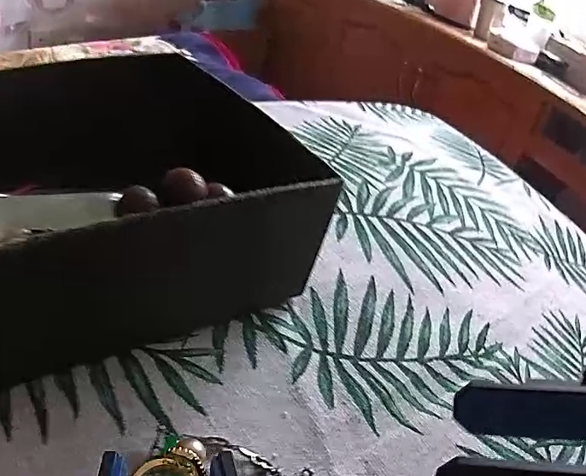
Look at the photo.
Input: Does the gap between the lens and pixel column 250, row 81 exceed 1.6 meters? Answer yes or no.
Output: No.
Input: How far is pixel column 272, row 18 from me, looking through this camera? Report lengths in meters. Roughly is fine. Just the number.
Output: 1.84
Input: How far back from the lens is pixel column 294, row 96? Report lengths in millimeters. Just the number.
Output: 1835
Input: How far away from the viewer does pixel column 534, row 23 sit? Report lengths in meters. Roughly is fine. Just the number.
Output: 1.43
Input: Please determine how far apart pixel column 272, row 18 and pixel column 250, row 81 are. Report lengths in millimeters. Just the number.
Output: 750
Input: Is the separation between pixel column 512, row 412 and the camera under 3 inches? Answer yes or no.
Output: No.
